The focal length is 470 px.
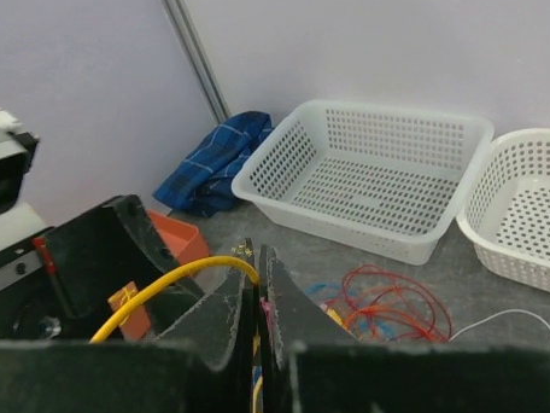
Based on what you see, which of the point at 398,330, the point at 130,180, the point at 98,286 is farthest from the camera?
the point at 130,180

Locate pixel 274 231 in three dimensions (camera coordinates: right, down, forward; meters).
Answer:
(-0.001, 0.042, 0.815)

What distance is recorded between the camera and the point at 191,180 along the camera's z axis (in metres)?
0.857

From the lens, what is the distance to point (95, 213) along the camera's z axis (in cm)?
26.7

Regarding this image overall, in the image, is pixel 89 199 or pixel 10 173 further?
pixel 89 199

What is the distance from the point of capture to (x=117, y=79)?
2.810 ft

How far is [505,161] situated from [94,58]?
2.283 feet

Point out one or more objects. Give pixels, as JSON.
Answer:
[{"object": "yellow cable", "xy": [162, 281]}]

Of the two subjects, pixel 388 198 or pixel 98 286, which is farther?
pixel 388 198

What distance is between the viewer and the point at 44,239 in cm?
23.9

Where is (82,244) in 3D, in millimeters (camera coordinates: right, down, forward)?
(-106, 21, 257)

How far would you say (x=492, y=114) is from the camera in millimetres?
712

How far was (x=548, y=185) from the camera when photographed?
2.310 ft

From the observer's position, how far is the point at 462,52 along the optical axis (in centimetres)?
66.7

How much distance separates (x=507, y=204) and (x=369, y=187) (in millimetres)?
215

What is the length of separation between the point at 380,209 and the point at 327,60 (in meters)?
0.273

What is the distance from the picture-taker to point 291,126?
856mm

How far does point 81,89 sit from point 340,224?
1.671 ft
